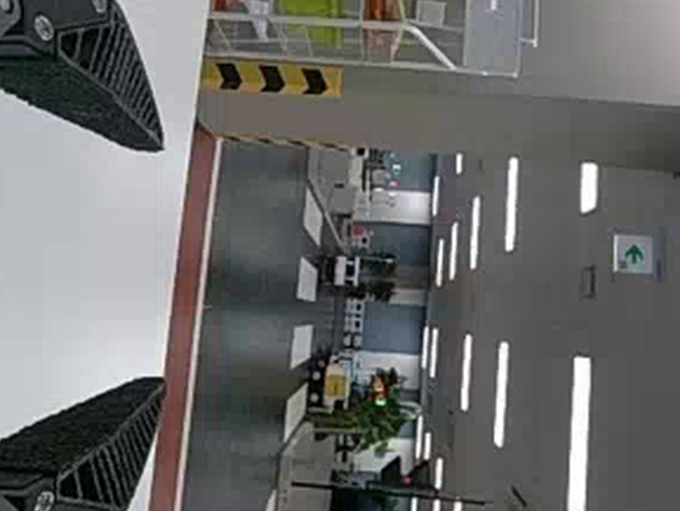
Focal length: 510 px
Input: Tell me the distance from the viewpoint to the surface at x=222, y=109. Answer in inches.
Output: 103.1
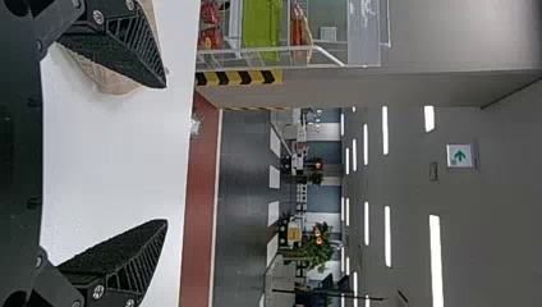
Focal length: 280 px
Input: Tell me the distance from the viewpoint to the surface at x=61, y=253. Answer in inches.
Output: 11.1
